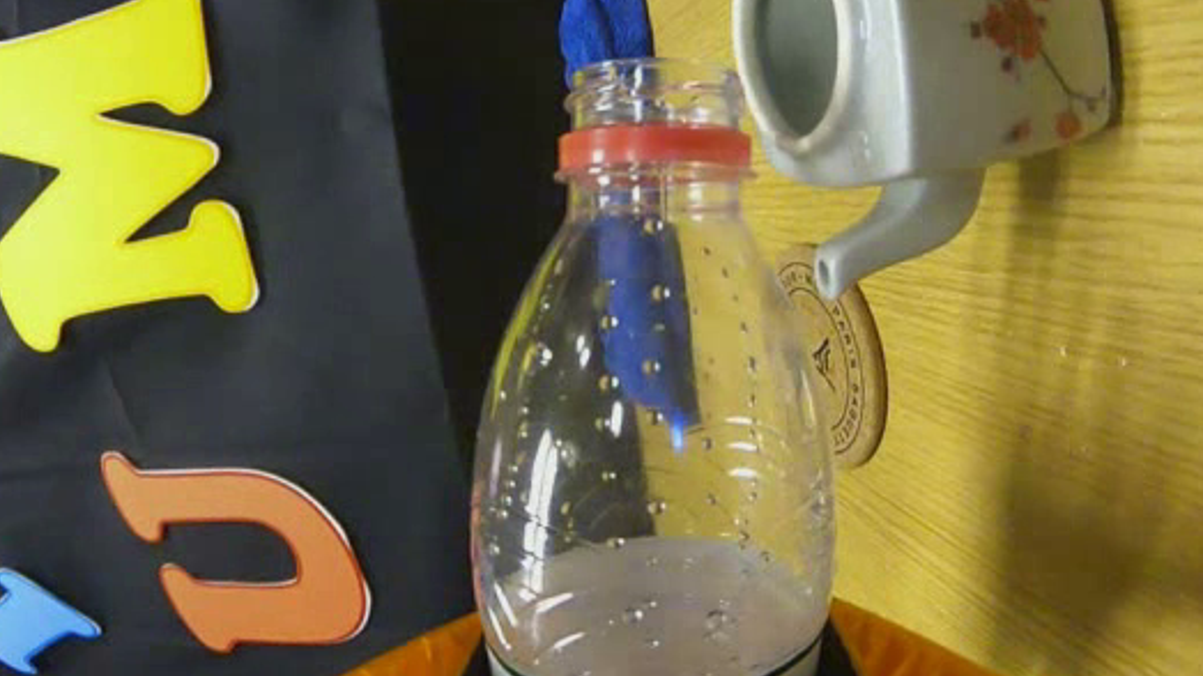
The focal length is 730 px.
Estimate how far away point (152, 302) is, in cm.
55.6
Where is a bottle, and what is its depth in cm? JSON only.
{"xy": [649, 477], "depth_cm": 9.3}
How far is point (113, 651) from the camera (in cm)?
64.4
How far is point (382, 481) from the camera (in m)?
0.650
